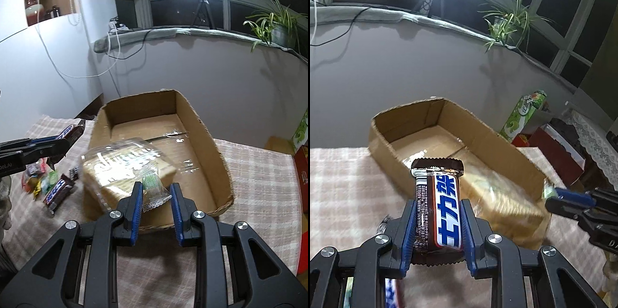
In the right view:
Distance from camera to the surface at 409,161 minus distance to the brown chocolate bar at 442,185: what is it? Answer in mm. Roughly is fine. 149 mm.
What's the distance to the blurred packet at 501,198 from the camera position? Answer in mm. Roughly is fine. 163 mm.
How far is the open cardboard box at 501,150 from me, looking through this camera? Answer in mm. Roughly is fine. 306 mm.
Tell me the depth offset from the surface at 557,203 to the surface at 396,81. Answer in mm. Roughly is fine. 384 mm.
